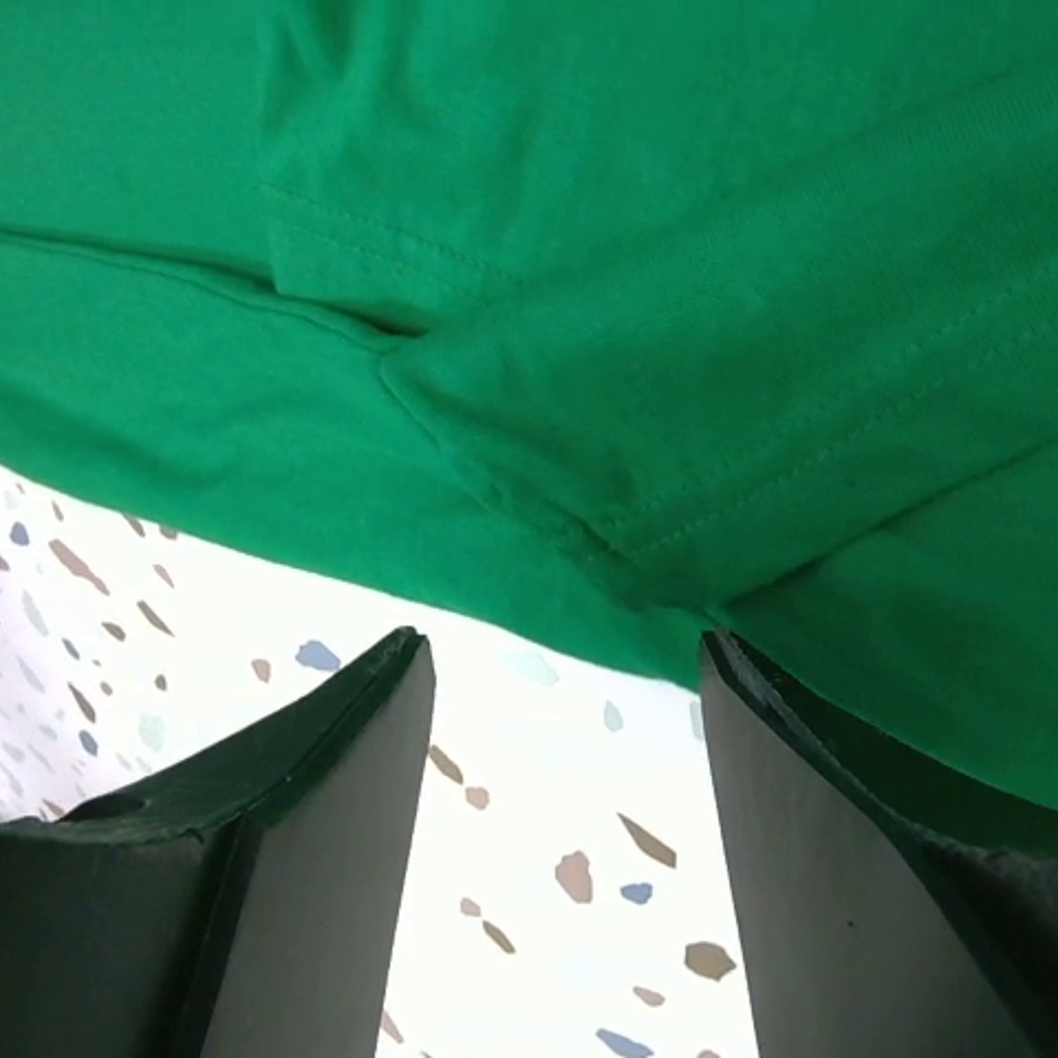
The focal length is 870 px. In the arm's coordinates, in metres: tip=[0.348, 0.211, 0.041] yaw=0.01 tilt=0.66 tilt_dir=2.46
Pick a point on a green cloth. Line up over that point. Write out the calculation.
Green cloth: pixel (600, 329)
Spot straight below the gripper: (621, 592)
Offset right in the picture: about -0.004 m
Offset up in the picture: about 0.050 m
Picture right, in the arm's axes = (cos(yaw), sin(yaw)) = (cos(0.01), sin(0.01)) = (1.000, 0.010)
Picture up, in the arm's axes = (-sin(yaw), cos(yaw)) = (-0.010, 1.000)
Move = offset right * picture right + offset up * picture up = -0.004 * (1.000, 0.010) + 0.050 * (-0.010, 1.000) = (-0.005, 0.050) m
Target = tip + move = (0.348, 0.211) + (-0.005, 0.050) = (0.343, 0.261) m
Length of the move = sqrt((-0.005)^2 + 0.050^2) = 0.050 m
Lined up already (within 0.02 m)? 0.050 >= 0.02, so no
